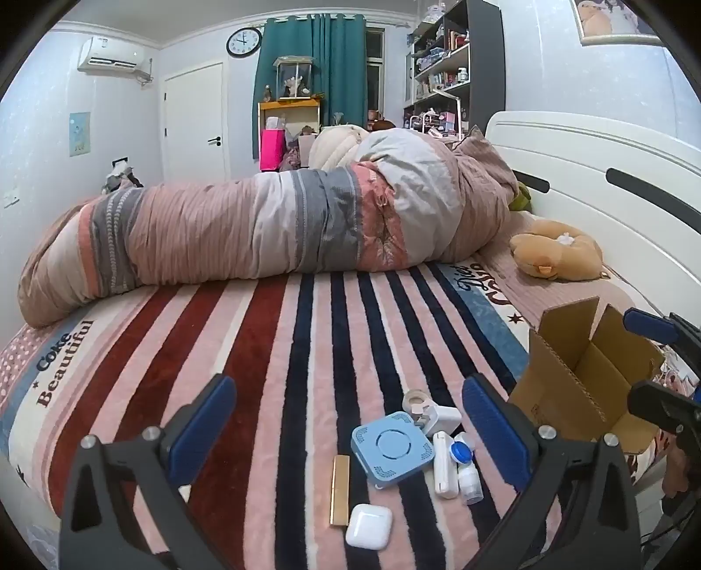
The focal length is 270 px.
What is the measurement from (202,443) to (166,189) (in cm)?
68.5

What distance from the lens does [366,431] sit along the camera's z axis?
28.9cm

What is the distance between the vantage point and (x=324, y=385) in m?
0.38

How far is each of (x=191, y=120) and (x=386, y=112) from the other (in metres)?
2.28

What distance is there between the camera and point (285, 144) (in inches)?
91.69

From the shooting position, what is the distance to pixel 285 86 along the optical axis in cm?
206.1

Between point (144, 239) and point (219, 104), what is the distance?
2.87 metres

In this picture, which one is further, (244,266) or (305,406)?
(244,266)

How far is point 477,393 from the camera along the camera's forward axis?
95 millimetres

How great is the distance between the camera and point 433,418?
29.3cm

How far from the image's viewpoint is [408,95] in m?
2.16

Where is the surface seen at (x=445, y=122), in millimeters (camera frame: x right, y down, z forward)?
(757, -1384, 1717)

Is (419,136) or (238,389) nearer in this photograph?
(238,389)

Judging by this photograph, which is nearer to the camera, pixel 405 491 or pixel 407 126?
pixel 405 491

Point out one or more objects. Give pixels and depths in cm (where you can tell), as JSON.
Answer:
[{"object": "blue square box", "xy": [391, 448], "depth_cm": 26.9}, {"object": "open cardboard box", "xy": [587, 377]}, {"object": "blue cap", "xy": [461, 453], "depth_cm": 25.2}, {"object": "tan plush toy", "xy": [557, 254], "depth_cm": 48.5}, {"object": "tape roll", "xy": [416, 400], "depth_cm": 34.8}, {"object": "white earbud case", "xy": [369, 525], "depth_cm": 19.5}]

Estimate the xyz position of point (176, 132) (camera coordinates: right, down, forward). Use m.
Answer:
(-2.098, -1.985, 2.288)

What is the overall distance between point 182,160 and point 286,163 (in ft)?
4.73

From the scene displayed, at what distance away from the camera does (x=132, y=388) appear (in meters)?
0.32
